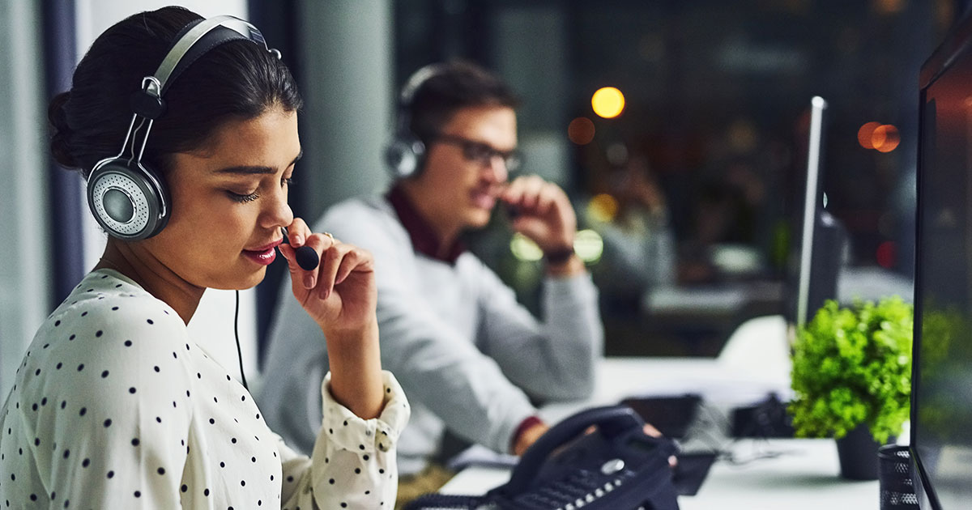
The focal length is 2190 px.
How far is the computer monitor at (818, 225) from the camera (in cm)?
312.6
